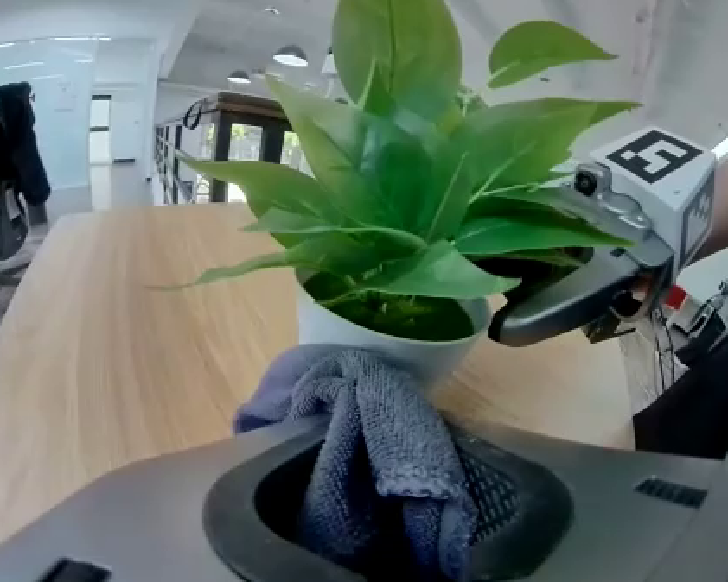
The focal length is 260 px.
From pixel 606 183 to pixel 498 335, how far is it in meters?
0.18

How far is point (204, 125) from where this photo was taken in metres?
0.63

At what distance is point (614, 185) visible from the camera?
0.16 meters

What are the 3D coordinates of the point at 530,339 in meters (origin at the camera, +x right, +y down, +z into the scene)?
(0.097, 0.029, 0.136)

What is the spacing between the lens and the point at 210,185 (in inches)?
25.94

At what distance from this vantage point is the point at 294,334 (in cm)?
23.7

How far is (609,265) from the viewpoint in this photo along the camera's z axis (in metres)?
0.13

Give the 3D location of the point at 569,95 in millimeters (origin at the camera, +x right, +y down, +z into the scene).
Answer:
(4176, -4057, 3706)

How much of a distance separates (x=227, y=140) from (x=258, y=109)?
11.9 cm

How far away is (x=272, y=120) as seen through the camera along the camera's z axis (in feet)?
2.11

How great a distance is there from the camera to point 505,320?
0.441 feet

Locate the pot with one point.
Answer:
[391, 353]

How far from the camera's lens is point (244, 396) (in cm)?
16.8

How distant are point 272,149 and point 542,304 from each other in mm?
792

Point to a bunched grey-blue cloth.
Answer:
[369, 456]
